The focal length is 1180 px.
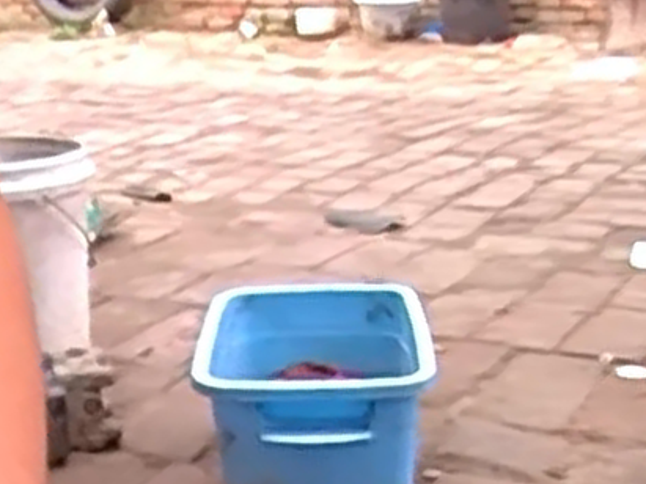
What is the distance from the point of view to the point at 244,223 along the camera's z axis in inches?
88.25

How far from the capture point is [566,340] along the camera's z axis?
152.1 cm

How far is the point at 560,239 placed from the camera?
2.061 metres

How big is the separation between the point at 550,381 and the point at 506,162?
54.58 inches

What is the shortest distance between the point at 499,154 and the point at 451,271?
3.205 ft

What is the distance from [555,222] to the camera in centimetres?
214.7

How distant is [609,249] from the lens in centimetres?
198.5

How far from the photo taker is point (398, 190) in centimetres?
235.7

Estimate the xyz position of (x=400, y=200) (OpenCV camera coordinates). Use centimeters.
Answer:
(15.1, -8.0, 227.7)

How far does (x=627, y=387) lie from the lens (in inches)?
53.16

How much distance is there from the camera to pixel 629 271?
1.849m

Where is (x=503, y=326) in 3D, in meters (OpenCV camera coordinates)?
(0.250, 0.116, 1.606)

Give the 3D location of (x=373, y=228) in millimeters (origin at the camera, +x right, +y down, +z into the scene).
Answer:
(93, -23, 2118)

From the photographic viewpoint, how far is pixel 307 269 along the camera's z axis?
1.899m
